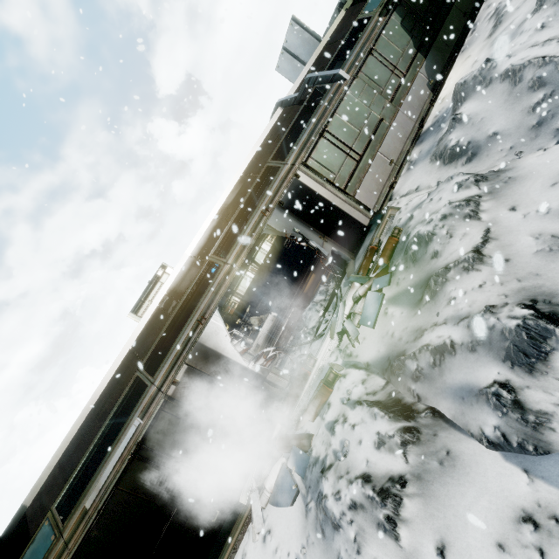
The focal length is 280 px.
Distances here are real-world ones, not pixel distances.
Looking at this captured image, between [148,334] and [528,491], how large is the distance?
8986 mm

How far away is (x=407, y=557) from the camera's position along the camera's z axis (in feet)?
10.3

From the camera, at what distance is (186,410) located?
6594 mm

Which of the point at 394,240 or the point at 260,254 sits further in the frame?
the point at 260,254

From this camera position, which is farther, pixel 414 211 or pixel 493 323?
pixel 414 211

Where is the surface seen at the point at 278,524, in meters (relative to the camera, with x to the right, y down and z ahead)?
(-0.02, 4.64, 5.30)

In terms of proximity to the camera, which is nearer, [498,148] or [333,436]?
[333,436]

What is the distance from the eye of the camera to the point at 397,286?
19.9ft

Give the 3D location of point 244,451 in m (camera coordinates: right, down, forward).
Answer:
(-0.87, 4.20, 6.85)

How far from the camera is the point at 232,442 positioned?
680 cm

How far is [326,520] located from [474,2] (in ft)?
55.6

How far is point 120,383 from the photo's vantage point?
27.5 ft

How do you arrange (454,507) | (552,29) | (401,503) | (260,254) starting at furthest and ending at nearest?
(260,254), (552,29), (401,503), (454,507)

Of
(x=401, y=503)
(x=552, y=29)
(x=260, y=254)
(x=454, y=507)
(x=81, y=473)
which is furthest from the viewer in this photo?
(x=260, y=254)

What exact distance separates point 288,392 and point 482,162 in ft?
22.7

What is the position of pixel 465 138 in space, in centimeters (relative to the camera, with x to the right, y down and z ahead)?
(448, -339, 672)

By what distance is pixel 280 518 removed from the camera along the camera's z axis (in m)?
5.33

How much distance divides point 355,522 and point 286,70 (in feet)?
72.7

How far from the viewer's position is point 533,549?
8.33 ft

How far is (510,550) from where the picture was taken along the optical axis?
8.70ft

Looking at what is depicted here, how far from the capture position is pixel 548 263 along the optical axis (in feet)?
12.7

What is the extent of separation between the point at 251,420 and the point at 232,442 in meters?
0.65

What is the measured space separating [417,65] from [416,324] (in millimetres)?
9607
